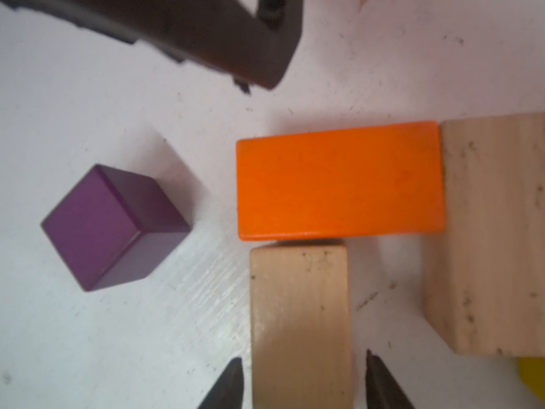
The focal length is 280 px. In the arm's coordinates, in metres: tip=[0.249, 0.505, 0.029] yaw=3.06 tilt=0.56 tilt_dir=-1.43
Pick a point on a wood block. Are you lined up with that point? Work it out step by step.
Wood block: pixel (302, 373)
Going straight down, the gripper lands at: (310, 372)
Gap right in the picture ≈ 0.000 m
Gap up in the picture ≈ 0.007 m
Picture right, in the arm's axes = (cos(yaw), sin(yaw)) = (cos(3.06), sin(3.06)) = (-0.997, 0.082)
Picture up, in the arm's axes = (-sin(yaw), cos(yaw)) = (-0.082, -0.997)
Move = gap right × picture right + gap up × picture up = 0.000 × (-0.997, 0.082) + 0.007 × (-0.082, -0.997) = (-0.001, -0.007) m
Target = tip + move = (0.249, 0.505) + (-0.001, -0.007) = (0.248, 0.498) m
Length of the move = √((-0.001)² + (-0.007)²) = 0.007 m
Lined up (within 0.02 m)? 0.007 < 0.02, so yes
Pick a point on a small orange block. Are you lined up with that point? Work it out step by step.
Small orange block: pixel (352, 181)
Going straight down, the gripper lands at: (310, 372)
Gap right in the picture ≈ 0.014 m
Gap up in the picture ≈ 0.058 m
Picture right, in the arm's axes = (cos(yaw), sin(yaw)) = (cos(3.06), sin(3.06)) = (-0.997, 0.082)
Picture up, in the arm's axes = (-sin(yaw), cos(yaw)) = (-0.082, -0.997)
Move = gap right × picture right + gap up × picture up = 0.014 × (-0.997, 0.082) + 0.058 × (-0.082, -0.997) = (-0.019, -0.057) m
Target = tip + move = (0.249, 0.505) + (-0.019, -0.057) = (0.230, 0.448) m
Length of the move = √((-0.019)² + (-0.057)²) = 0.060 m
Lined up (within 0.02 m)? 0.060 ≥ 0.02, so no
